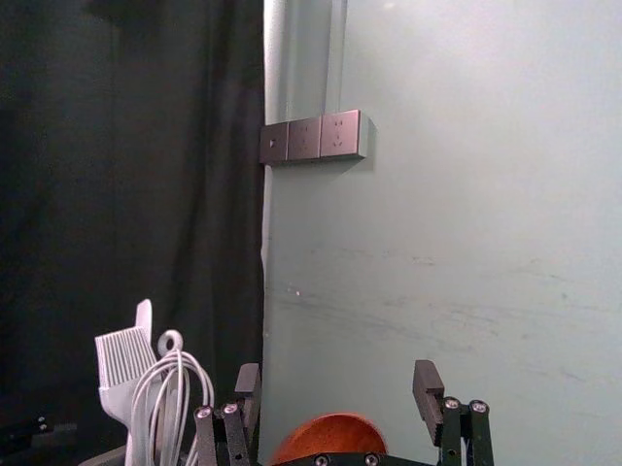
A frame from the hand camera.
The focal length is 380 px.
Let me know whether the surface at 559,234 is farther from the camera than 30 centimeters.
Yes.
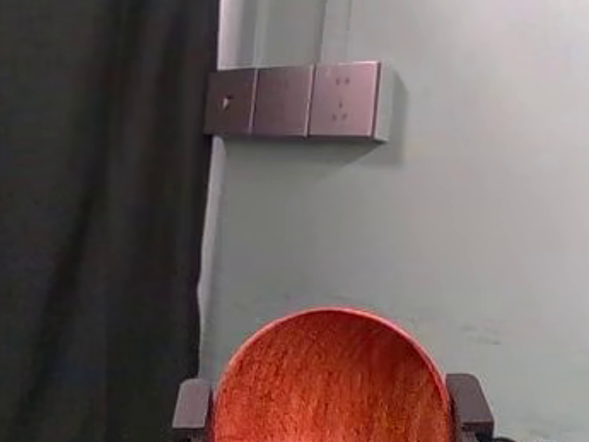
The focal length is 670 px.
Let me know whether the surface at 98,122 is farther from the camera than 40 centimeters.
Yes.
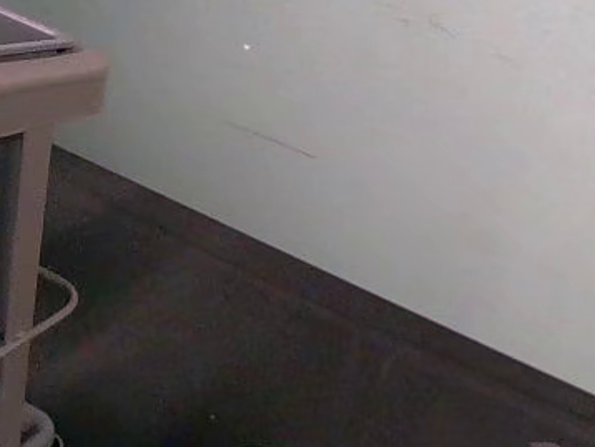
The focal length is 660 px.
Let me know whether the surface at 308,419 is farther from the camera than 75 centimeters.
No.
